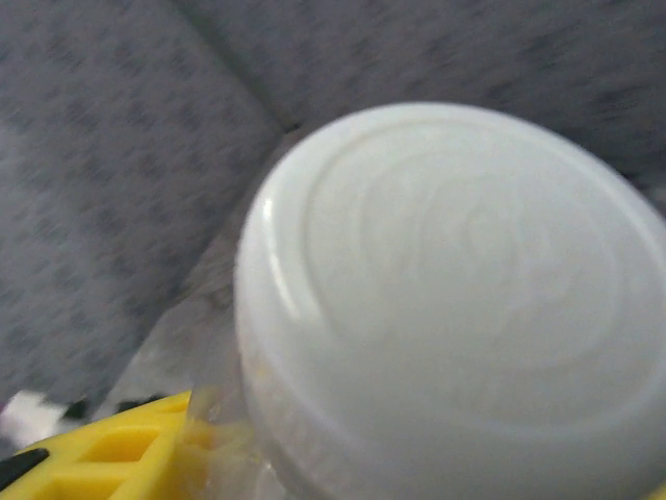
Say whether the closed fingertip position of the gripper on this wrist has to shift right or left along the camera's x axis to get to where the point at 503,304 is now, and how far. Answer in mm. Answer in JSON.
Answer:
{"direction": "right", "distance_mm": 25}

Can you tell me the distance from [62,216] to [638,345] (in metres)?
0.752

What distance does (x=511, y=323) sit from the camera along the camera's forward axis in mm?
62

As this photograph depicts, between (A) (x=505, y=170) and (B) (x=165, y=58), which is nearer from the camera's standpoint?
(A) (x=505, y=170)

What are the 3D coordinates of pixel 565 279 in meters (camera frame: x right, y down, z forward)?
(0.037, 0.005, 0.065)

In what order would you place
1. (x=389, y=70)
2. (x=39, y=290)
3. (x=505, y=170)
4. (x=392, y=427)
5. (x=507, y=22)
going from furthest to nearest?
1. (x=39, y=290)
2. (x=389, y=70)
3. (x=507, y=22)
4. (x=505, y=170)
5. (x=392, y=427)

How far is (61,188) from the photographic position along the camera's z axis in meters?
0.626

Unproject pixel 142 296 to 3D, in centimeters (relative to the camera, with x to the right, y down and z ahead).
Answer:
(-36.7, 8.8, 77.1)

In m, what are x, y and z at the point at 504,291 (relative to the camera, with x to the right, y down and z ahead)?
(0.027, 0.006, 0.064)

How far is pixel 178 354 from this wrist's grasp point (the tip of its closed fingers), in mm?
668

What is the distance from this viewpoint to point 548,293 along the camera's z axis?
0.211 ft

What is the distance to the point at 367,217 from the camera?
0.069m

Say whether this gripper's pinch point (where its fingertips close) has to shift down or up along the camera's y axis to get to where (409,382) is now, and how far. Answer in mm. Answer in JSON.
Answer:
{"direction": "up", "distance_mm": 17}

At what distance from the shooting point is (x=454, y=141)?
0.078m

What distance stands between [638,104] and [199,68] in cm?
65.3

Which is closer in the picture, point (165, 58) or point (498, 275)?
point (498, 275)

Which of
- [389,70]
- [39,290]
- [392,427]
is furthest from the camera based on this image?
[39,290]

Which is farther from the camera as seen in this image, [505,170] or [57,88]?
[57,88]

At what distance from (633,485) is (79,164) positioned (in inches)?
29.41

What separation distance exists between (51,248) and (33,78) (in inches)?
9.89

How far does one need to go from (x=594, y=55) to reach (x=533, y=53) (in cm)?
5.4

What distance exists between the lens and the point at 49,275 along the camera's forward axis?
65.1cm

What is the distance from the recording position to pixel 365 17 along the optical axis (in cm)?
47.6

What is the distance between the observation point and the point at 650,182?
44.4cm

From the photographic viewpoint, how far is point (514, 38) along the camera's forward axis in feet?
1.283

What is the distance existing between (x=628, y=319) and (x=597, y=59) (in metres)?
0.401

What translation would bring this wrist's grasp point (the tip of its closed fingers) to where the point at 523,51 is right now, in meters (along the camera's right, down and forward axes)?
(0.186, -0.232, 0.305)
